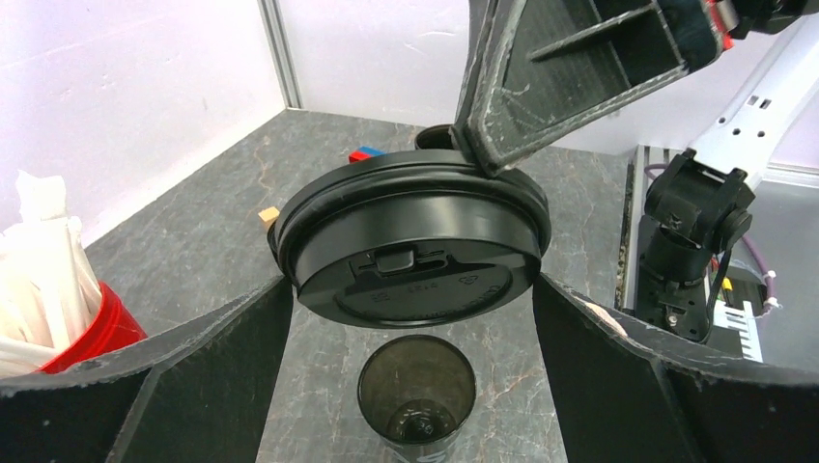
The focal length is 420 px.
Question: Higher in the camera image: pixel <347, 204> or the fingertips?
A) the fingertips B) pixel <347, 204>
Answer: B

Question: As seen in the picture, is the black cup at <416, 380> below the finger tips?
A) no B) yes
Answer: B

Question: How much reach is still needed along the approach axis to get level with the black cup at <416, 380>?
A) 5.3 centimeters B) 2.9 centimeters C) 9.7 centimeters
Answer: A

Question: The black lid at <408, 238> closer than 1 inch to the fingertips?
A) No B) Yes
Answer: A

